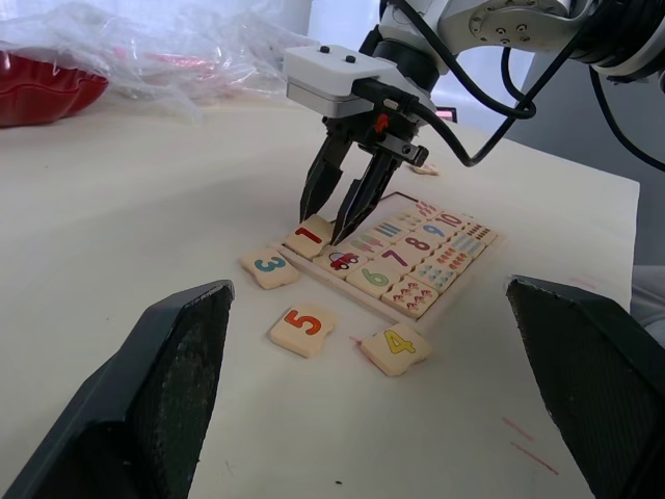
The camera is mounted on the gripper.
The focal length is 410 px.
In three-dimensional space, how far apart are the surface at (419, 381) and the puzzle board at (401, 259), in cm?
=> Roughly 11.3 centimeters
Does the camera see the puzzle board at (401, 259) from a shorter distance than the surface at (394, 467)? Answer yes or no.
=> No
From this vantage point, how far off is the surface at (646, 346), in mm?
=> Roughly 65 millimeters
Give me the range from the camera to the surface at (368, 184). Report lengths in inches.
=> Roughly 11.4 inches
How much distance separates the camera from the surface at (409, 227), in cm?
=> Roughly 36.1 centimeters
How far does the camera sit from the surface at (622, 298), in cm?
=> Roughly 33.3 centimeters
